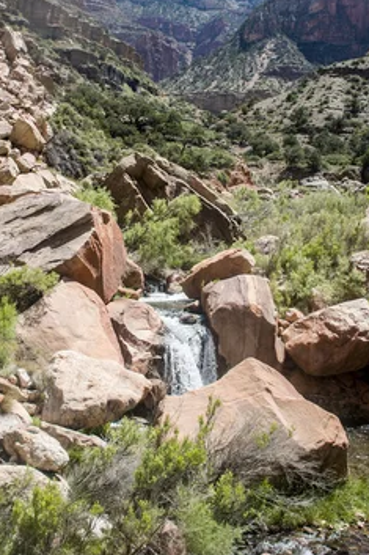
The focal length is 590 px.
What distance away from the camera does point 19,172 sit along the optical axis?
1603 centimetres

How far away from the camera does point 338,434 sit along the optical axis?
9023 mm

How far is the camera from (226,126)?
198 feet

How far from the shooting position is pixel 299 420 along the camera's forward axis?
8895 mm

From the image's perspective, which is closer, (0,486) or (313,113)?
(0,486)

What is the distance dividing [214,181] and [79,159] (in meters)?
11.6

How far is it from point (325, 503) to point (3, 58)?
61.4ft

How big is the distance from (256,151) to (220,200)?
106 feet

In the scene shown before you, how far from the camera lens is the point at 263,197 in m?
32.0

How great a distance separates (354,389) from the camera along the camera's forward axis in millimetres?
12258

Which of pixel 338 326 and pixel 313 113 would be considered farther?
pixel 313 113

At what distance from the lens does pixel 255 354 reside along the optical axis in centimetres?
1186

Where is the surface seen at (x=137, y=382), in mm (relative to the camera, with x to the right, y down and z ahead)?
(-707, 1537, 9039)

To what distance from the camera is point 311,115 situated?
202 feet

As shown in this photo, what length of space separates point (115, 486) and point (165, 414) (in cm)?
225

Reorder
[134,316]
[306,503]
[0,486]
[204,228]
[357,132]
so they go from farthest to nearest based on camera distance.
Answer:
1. [357,132]
2. [204,228]
3. [134,316]
4. [306,503]
5. [0,486]

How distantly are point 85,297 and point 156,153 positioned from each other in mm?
26037

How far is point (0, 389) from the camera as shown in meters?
7.79

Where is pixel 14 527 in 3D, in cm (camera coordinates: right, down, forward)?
(-162, 235, 589)

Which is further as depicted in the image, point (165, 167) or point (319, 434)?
point (165, 167)

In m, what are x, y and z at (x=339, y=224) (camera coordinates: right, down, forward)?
(4.50, -1.57, 17.41)

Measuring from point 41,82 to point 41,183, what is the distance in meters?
11.4

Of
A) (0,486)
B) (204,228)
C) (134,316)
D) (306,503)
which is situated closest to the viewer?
(0,486)
